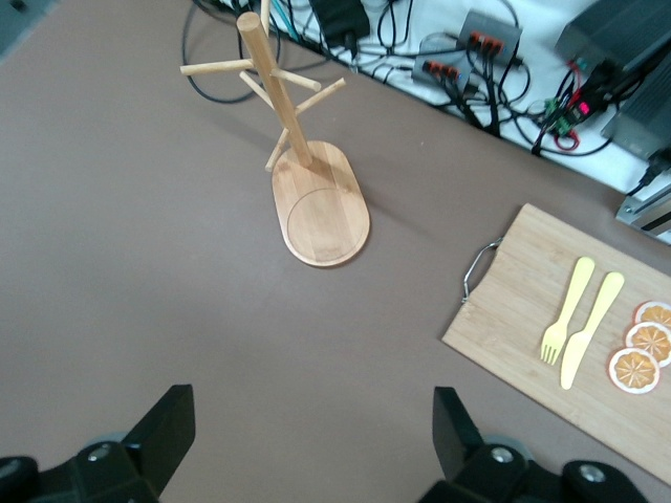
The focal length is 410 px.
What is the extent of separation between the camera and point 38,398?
620mm

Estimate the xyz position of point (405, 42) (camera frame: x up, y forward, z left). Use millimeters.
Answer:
(386, 730, -120)

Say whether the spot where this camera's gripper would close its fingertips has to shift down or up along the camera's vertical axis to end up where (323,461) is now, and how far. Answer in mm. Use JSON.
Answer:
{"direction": "down", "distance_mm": 217}

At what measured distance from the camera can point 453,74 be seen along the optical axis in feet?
2.12

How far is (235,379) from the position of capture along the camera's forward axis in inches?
23.32

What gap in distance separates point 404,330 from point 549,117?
0.40m

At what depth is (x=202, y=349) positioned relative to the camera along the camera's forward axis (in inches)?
24.04

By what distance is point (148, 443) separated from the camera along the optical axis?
0.379ft

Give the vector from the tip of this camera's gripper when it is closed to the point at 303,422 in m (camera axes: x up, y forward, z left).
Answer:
(-0.171, 0.400, 0.039)

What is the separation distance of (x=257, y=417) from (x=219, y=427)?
0.185ft

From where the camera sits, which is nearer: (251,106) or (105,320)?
(105,320)

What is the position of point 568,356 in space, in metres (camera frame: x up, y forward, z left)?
(-0.132, 0.528, -0.301)

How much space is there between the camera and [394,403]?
557mm

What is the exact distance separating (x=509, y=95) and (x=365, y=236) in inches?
13.50

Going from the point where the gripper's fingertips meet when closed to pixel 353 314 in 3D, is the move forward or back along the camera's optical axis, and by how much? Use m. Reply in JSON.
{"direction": "forward", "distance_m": 0.434}

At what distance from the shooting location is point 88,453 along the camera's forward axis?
103 millimetres

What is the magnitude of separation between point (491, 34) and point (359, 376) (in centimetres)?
58.1

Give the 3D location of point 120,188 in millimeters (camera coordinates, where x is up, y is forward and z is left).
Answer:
(119, 709, 384)

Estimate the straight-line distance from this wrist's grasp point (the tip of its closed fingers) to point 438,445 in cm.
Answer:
5.1

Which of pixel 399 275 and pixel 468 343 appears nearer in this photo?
pixel 468 343

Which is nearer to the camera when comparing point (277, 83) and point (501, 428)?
point (277, 83)

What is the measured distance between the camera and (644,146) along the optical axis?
59.5 centimetres

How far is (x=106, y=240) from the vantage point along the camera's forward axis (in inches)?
26.90

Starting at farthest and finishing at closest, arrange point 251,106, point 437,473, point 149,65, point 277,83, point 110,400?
1. point 149,65
2. point 251,106
3. point 110,400
4. point 437,473
5. point 277,83

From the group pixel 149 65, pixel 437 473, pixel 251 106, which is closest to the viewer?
pixel 437 473

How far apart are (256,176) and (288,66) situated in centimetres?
22.6

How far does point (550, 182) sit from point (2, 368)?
35.62 inches
